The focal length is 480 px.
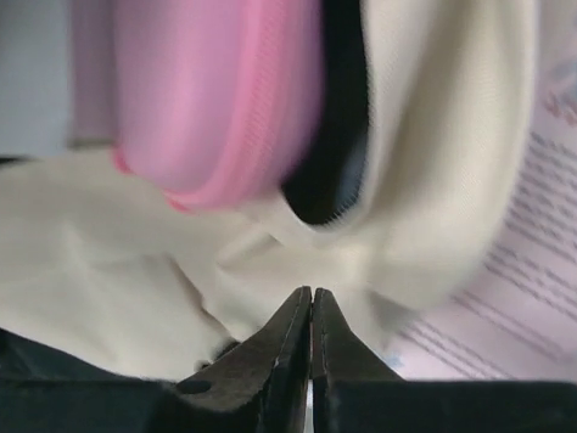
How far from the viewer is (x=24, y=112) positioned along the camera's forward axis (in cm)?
20.1

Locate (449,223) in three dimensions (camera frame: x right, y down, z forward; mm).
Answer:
(50, 2, 145)

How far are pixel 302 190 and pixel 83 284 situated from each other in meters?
0.138

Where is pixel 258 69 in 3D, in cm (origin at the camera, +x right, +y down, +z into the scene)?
(-0.7, -3.6, 12.1)

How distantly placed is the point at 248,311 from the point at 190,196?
0.063 m

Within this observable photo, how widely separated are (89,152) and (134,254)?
0.159 feet

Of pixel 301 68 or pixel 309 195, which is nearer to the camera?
pixel 301 68

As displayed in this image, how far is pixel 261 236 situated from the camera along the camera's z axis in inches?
7.46

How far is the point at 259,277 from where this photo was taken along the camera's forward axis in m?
0.187

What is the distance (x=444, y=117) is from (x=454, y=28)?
0.025 meters

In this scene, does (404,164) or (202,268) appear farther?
(202,268)

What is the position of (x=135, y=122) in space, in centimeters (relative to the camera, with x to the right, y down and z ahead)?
(-5.1, -3.1, 16.7)

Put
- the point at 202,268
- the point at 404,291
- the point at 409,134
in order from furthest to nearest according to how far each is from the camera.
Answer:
the point at 202,268 > the point at 404,291 > the point at 409,134

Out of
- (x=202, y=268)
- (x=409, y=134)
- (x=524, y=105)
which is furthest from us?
(x=202, y=268)

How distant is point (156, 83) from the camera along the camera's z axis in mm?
147

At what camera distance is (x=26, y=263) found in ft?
0.791

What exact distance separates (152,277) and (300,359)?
15.0cm

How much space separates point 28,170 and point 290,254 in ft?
0.416

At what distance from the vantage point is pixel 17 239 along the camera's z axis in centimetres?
23.6

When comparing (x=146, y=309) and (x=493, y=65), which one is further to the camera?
(x=146, y=309)

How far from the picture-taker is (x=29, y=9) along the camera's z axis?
19.0 centimetres

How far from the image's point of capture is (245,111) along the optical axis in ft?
0.411

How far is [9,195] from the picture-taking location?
22.7cm
